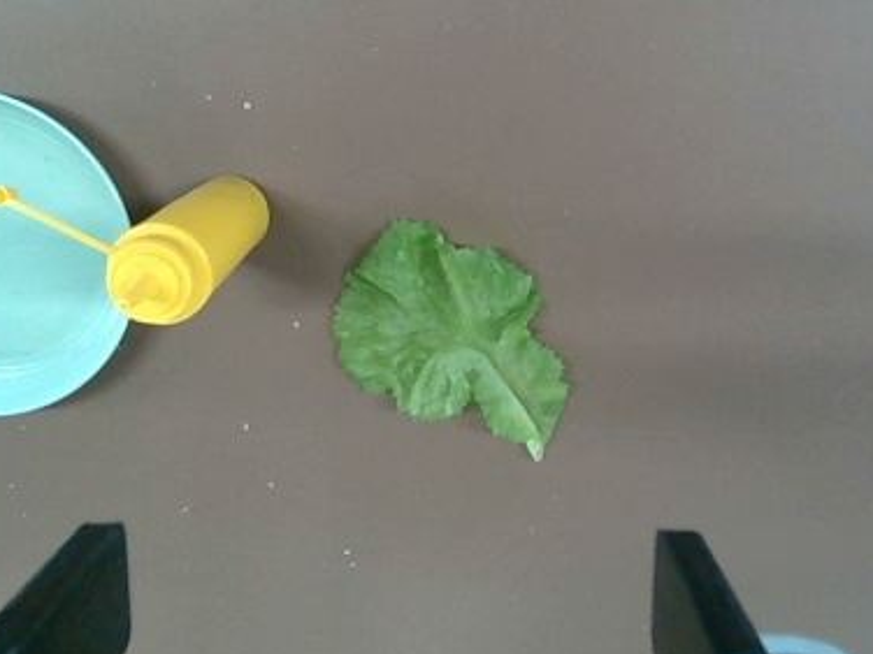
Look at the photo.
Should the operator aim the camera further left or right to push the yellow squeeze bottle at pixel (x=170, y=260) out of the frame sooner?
right
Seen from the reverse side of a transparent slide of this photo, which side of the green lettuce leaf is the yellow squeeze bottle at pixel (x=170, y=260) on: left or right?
right
